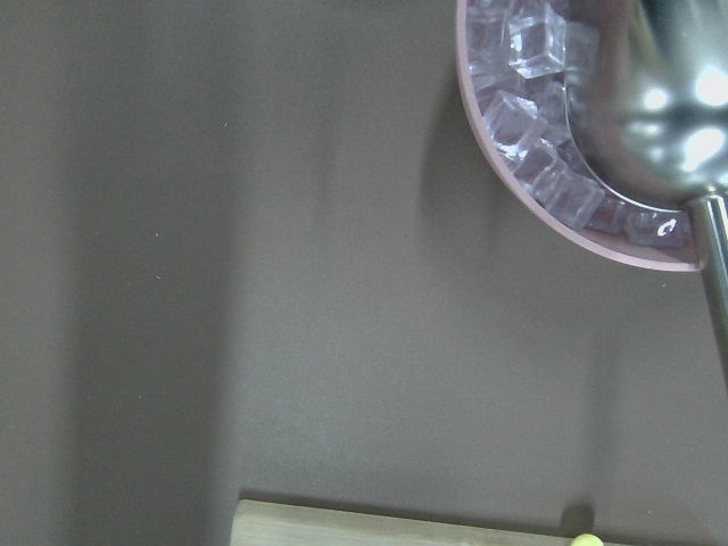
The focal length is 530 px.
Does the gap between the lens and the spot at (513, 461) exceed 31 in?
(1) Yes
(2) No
2
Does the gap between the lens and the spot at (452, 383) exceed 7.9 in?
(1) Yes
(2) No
1
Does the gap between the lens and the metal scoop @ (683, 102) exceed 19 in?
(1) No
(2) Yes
1
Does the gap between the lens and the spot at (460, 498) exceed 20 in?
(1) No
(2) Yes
1
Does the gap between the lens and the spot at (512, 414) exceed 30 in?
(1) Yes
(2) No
2
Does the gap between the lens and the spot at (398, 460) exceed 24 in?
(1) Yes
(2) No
2
